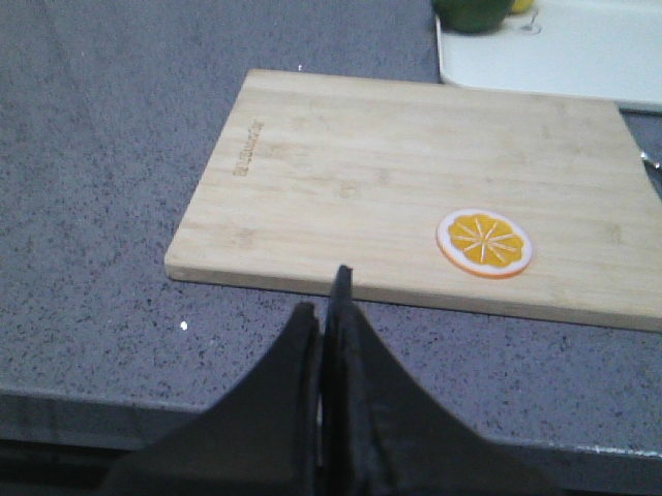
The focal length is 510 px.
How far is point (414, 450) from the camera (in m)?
0.06
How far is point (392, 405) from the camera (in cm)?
7.6
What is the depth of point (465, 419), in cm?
25.4
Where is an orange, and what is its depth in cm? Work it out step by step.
Pixel: (479, 240)
Opposite edges: (438, 227), (531, 258)
Apparent span = sqrt((531 - 438)^2 + (258 - 227)^2) = 98 px
Real span ≈ 5.8 cm
Distance from the camera = focal length * real span / apparent span = 510 * 5.8 / 98 = 30.2 cm
